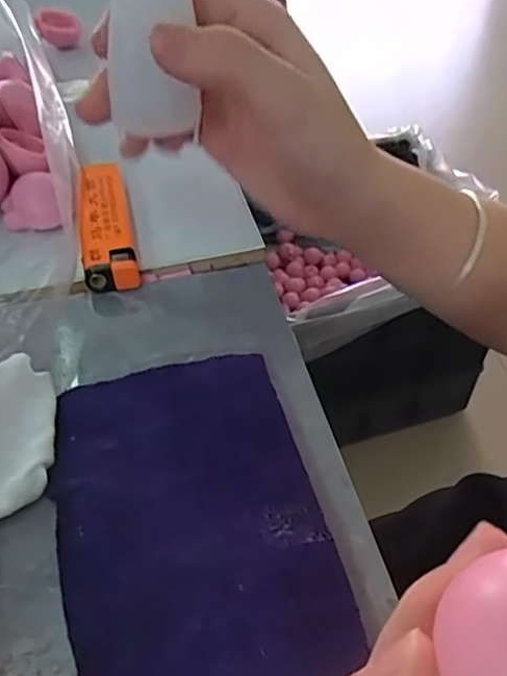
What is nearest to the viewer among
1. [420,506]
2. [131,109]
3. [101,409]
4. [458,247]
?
[101,409]

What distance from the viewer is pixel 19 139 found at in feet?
1.075

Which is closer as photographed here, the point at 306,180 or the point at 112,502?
the point at 112,502

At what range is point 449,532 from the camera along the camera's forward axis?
1.239 feet

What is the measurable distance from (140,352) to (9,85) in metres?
0.163

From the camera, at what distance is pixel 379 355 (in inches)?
41.28

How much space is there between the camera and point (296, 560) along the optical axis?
0.601ft

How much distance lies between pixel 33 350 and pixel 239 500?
0.113 meters

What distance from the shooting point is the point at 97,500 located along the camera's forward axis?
0.201 metres

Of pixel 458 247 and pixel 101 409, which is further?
pixel 458 247

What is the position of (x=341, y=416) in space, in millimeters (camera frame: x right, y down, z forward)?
(157, 142, 1082)

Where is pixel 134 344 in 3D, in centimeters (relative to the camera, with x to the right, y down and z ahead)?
(-4.9, 0.4, 26.2)

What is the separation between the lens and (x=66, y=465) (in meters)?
0.212

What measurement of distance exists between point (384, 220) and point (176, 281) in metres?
0.101

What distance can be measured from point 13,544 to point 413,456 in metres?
1.045

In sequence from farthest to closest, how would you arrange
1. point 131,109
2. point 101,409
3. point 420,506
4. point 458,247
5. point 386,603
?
point 420,506
point 458,247
point 131,109
point 101,409
point 386,603

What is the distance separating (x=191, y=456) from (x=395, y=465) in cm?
100.1

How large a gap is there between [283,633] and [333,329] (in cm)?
73.3

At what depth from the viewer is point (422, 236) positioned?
0.314 m

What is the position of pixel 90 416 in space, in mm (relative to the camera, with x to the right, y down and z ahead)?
(-60, 30, 229)

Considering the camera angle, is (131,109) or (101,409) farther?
(131,109)

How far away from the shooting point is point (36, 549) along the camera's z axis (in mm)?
196

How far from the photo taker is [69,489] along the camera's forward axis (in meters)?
0.204
